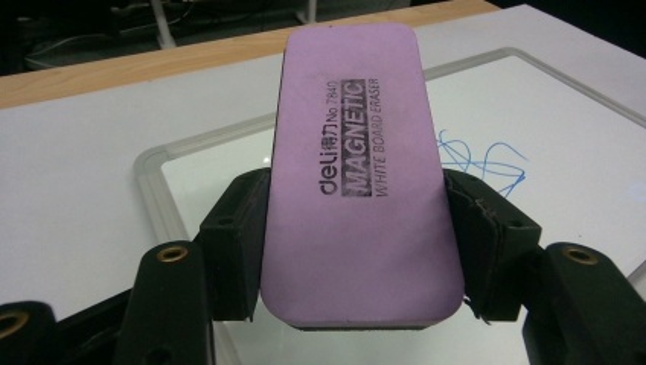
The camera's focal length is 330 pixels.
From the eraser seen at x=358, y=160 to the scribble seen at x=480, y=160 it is 218 millimetres.
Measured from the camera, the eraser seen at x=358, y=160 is 92 millimetres away.
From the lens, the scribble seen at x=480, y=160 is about 272 millimetres away.
